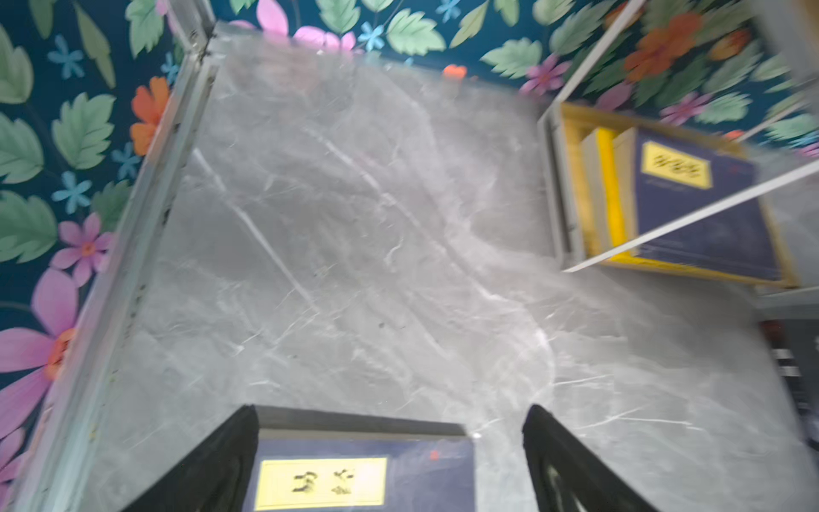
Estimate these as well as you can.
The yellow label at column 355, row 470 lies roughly 16.2 cm from the fingertips.
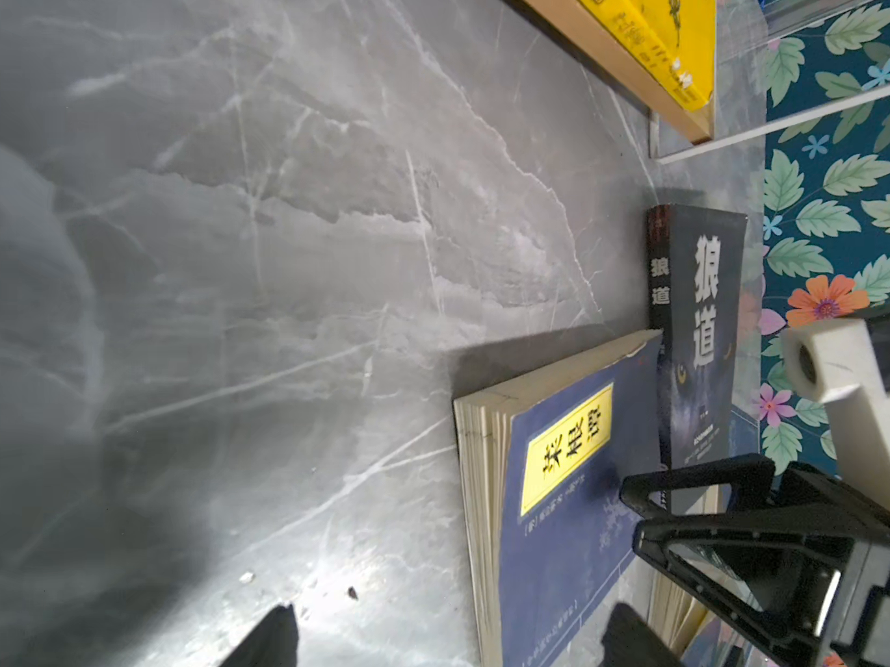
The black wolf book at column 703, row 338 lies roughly 32.8 cm from the fingertips.
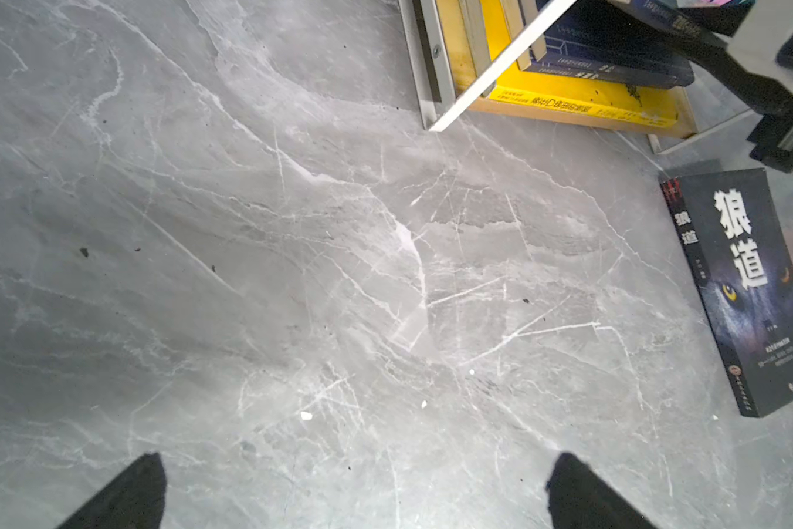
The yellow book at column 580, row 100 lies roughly 28.7 cm from the fingertips.
